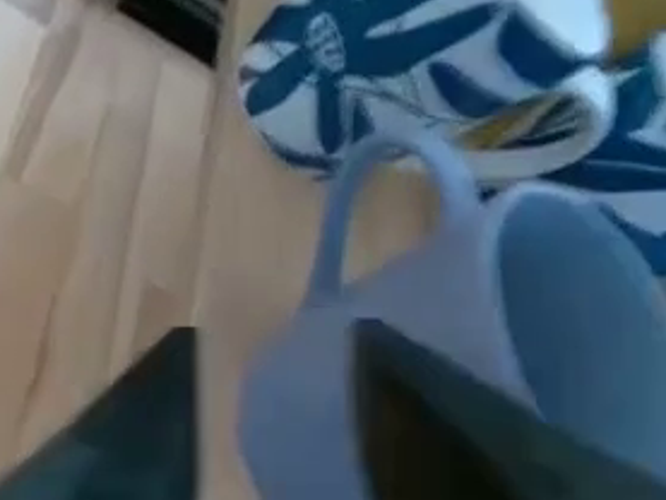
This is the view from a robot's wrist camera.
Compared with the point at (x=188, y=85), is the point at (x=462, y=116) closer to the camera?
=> Yes
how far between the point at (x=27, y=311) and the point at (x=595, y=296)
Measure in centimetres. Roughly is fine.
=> 25 centimetres
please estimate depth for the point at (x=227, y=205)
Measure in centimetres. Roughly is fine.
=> 27 centimetres
